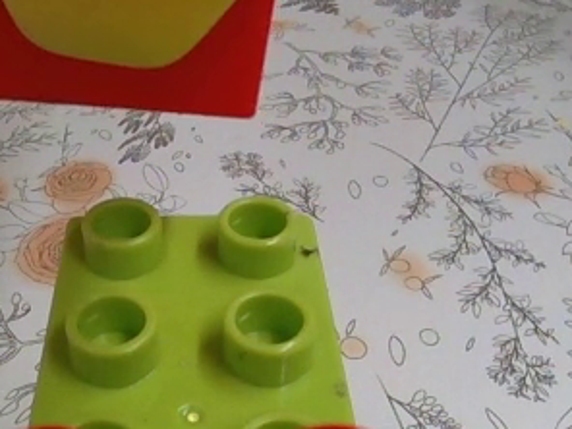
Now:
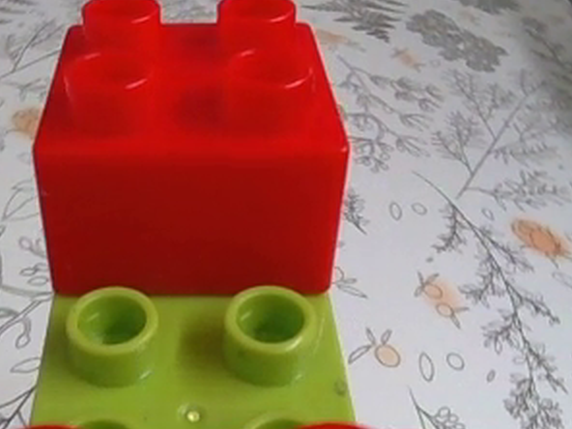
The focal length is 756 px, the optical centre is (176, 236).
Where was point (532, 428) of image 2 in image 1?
[521, 391]
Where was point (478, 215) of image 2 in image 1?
[446, 172]
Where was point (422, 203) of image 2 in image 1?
[383, 175]
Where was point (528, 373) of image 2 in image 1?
[513, 332]
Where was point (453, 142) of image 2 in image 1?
[414, 100]
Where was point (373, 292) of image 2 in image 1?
[335, 282]
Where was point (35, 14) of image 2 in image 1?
out of view
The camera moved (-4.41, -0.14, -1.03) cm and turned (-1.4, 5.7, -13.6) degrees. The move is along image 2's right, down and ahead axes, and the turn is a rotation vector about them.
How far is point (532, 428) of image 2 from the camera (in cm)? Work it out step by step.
In image 1: (521, 391)
Lens distortion: small
Corrected for the turn = (521, 391) rotated by (1.4, -5.7, 13.6) degrees = (391, 432)
Disparity in x = 391 - 532 = -141 px
Pixels from centre = 391 - 176 = 215 px
Depth = (focal length * move right - pixels from centre * move ahead) / disparity = (756 * (-4.41) - 215 * (-1.03)) / (-141) = (-3333.96 - (-221.45)) / (-141) = -3112.51 / (-141) = 22.1 cm
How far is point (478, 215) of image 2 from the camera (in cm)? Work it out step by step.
In image 1: (446, 172)
Lens distortion: small
Corrected for the turn = (446, 172) rotated by (1.4, -5.7, 13.6) degrees = (374, 210)
Disparity in x = 374 - 478 = -104 px
Pixels from centre = 374 - 176 = 198 px
Depth = (focal length * move right - pixels from centre * move ahead) / disparity = (756 * (-4.41) - 198 * (-1.03)) / (-104) = (-3333.96 - (-203.94)) / (-104) = -3130.02 / (-104) = 30.1 cm
